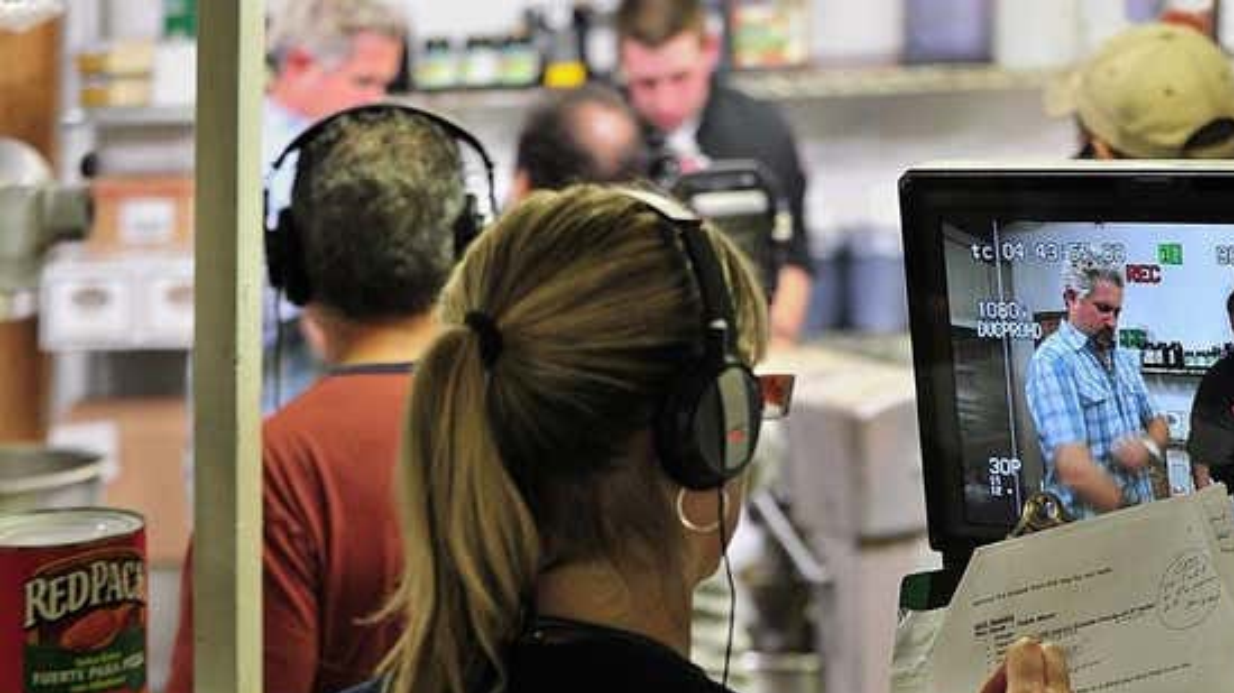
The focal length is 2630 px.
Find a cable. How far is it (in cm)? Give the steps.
Location: (730, 577)
Edge pixels: (723, 487), (728, 685)
Apparent size = sqrt((728 - 723)^2 + (685 - 487)^2) = 198 px
Real size ≈ 14.6 cm
Distance = focal length * real size / apparent size = 2630 * 14.6 / 198 = 193.9 cm
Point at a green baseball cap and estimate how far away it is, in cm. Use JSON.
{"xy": [1156, 95], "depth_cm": 290.8}
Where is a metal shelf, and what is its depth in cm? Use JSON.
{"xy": [741, 79], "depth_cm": 478.1}
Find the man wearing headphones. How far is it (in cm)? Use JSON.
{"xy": [351, 411], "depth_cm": 256.0}
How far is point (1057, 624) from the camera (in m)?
1.91
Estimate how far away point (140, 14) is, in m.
5.18
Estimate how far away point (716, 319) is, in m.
1.86
